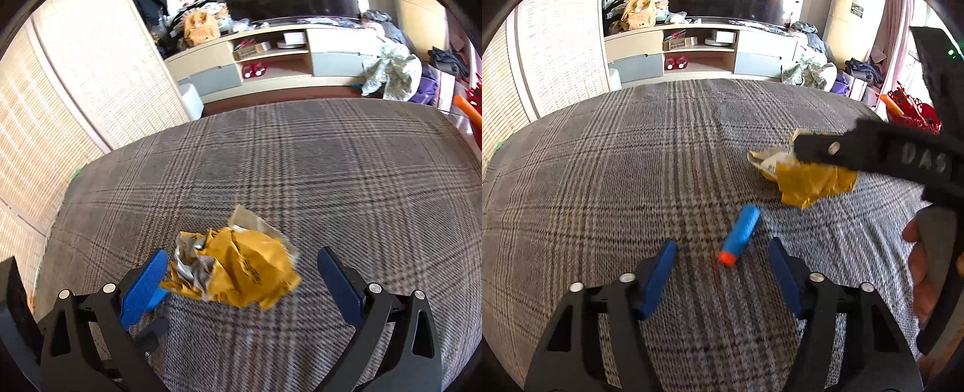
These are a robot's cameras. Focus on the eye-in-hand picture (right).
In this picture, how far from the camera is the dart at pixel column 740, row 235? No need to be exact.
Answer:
5 in
